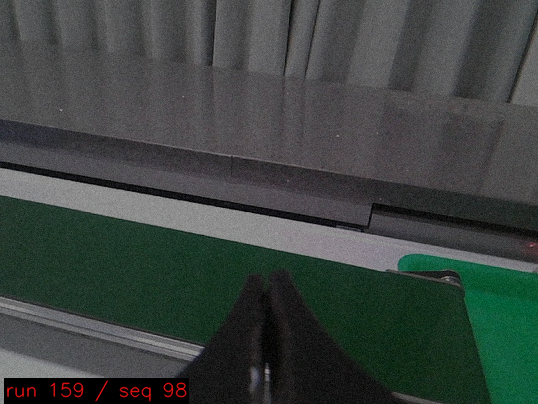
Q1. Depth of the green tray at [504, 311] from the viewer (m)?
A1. 0.504 metres

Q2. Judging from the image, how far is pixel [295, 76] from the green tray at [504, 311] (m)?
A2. 0.847 metres

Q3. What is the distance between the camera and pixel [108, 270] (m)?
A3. 0.410 metres

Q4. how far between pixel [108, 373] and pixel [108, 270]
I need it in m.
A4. 0.095 metres

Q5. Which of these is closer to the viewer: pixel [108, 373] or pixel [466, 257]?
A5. pixel [108, 373]

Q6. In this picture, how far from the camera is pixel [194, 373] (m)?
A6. 0.068 metres

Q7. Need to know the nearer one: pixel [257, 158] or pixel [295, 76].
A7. pixel [257, 158]

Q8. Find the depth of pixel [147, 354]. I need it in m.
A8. 0.362 metres

